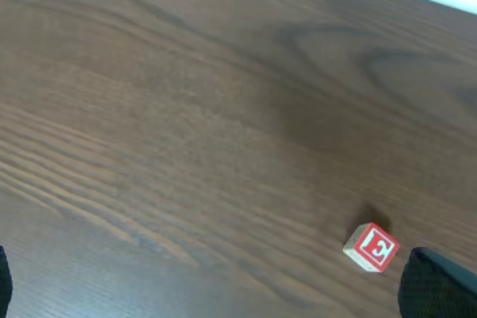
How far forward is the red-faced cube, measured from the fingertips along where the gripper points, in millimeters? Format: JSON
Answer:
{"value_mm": 205}
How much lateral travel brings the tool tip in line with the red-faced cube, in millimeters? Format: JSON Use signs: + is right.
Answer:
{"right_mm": 145}
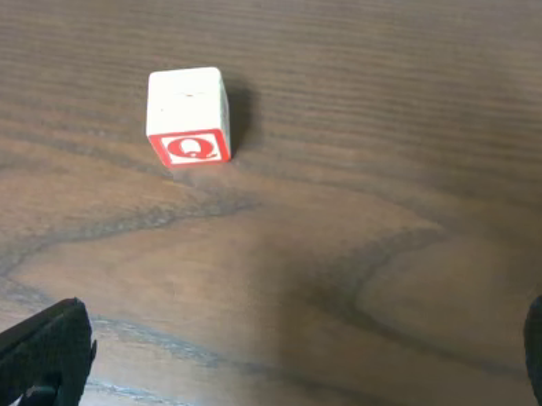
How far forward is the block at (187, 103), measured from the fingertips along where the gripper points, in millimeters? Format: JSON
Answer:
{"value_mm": 103}
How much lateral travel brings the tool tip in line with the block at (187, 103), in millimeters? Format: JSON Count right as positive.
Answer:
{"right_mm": -46}
